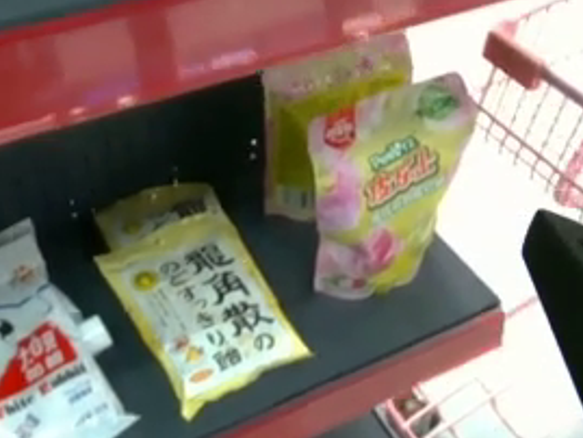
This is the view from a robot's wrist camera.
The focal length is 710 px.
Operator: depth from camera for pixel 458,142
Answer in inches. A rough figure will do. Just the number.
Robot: 26
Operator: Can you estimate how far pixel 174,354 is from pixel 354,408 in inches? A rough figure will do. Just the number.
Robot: 7
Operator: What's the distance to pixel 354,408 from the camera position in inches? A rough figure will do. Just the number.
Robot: 26
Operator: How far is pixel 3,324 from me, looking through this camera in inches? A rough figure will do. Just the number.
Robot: 23
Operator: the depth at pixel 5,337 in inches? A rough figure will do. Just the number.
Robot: 23
